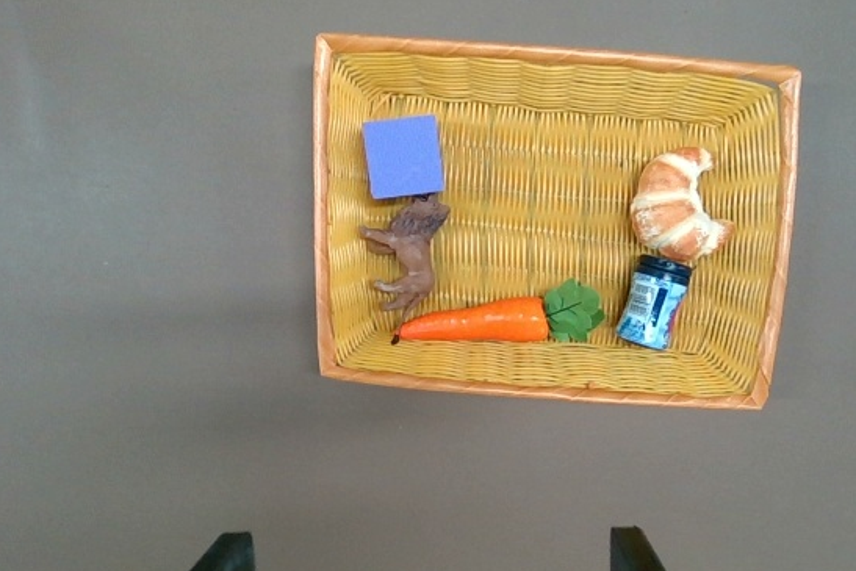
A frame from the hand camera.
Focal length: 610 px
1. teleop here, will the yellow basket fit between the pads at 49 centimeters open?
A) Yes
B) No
A
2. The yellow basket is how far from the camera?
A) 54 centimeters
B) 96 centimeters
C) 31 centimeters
A
